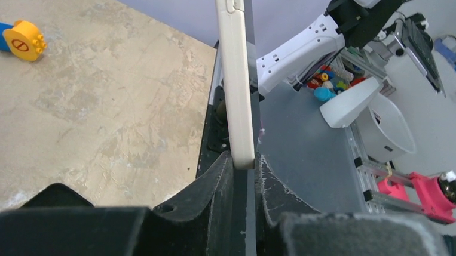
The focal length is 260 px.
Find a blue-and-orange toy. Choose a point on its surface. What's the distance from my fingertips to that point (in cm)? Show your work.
Where the fingertips would meet: pixel (243, 157), depth ≈ 14.8 cm
Blue-and-orange toy: pixel (21, 39), depth ≈ 42.1 cm
Forward = object depth - fingertip depth = 42.1 - 14.8 = 27.3 cm
Right of the fingertips ≈ -38.2 cm
Down from the fingertips ≈ -14.9 cm
Distance = √(forward² + right² + down²) = √(27.3² + (-38.2)² + (-14.9)²) = 49.3 cm
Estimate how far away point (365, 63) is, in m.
1.392
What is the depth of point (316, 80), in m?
0.958
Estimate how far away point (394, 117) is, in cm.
124.5
